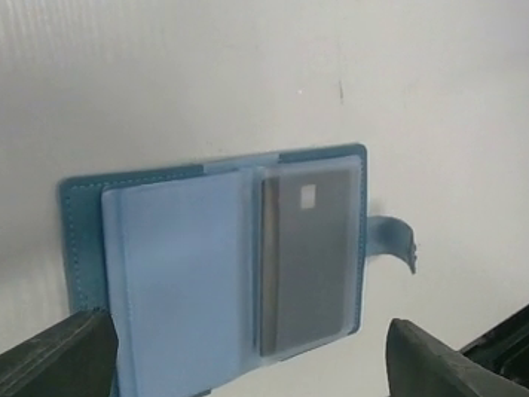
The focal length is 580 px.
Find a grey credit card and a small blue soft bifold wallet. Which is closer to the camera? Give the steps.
Grey credit card: at (311, 211), depth: about 27.2 cm
Small blue soft bifold wallet: at (225, 263), depth: about 24.7 cm
Comparison: 24.7 < 27.2
Closer to the camera: small blue soft bifold wallet
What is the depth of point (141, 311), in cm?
22.8
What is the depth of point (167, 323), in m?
0.24
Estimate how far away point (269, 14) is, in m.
0.24
